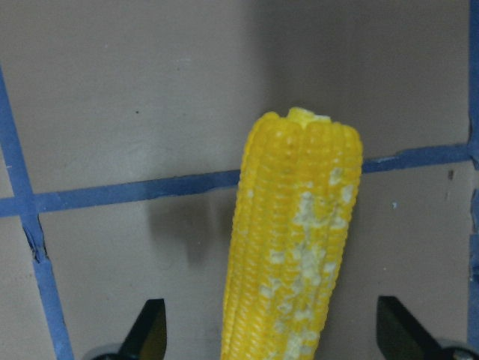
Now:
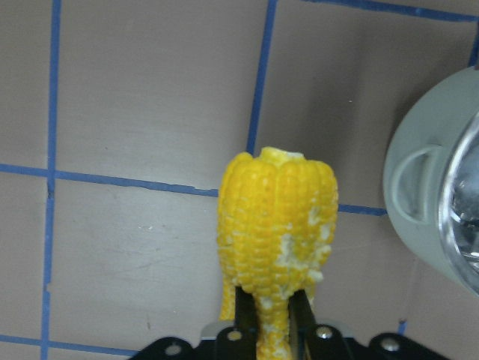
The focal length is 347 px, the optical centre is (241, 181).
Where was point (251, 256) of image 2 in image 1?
moved
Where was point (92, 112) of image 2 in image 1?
[84, 30]
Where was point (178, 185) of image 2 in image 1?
hidden
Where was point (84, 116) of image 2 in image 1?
[66, 45]
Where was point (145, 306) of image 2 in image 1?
out of view
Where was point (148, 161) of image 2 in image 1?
[245, 119]
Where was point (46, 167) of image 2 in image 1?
[11, 193]
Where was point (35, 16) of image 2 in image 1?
out of view
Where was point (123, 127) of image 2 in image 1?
[166, 48]
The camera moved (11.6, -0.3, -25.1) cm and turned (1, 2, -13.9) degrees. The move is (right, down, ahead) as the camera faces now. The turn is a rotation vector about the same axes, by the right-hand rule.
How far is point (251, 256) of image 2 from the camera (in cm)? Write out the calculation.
Match in image 1: it moved, so can't triangulate
Estimated depth ≈ 13.2 cm
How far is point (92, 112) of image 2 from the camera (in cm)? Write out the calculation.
Match in image 1: (84, 30)
Lens distortion: small
With the camera's turn undone = (84, 30) rotated by (-1, -2, 13.9) degrees = (111, 0)
Parallax in y = 0 - 112 = -112 px
Pixels from centre = 0 - 181 = -181 px
Depth = (focal length * move down - pixels from centre * move ahead) / parallax = (347 * (-0.3) - (-181) * (-25.1)) / (-112) = (-104.1 - 4543.1) / (-112) = -4647.2 / (-112) = 41.5 cm
